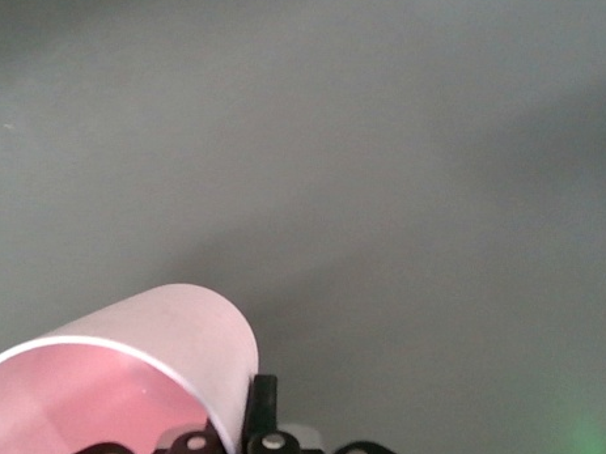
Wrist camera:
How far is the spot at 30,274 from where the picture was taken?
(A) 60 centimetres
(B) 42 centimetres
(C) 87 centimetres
A
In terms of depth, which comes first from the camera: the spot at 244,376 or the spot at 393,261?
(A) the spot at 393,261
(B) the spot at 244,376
B
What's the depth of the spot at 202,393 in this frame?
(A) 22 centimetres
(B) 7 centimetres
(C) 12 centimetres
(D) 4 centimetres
C
